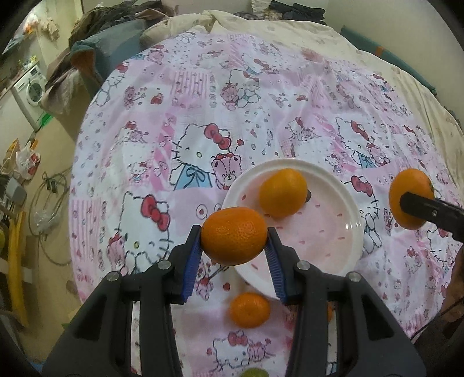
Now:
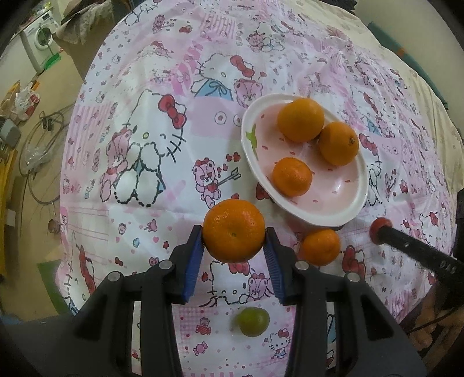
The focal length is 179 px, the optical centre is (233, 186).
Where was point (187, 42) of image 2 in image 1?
[160, 117]
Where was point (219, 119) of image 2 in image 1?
[200, 213]
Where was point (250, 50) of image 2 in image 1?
[226, 109]
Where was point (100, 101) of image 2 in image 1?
[91, 195]
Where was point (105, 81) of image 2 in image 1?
[91, 172]
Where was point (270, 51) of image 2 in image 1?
[246, 105]
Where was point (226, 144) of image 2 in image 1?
hidden
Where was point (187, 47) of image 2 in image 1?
[161, 123]
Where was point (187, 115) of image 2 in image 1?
[170, 214]
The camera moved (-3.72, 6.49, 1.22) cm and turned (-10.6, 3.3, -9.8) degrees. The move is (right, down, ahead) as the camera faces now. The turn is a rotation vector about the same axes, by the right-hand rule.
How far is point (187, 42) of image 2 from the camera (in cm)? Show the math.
In image 1: (160, 117)
Lens distortion: too large to triangulate
Depth ≈ 24.4 cm
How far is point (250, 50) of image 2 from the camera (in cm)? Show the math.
In image 1: (226, 109)
Lens distortion: too large to triangulate
Depth ≈ 28.1 cm
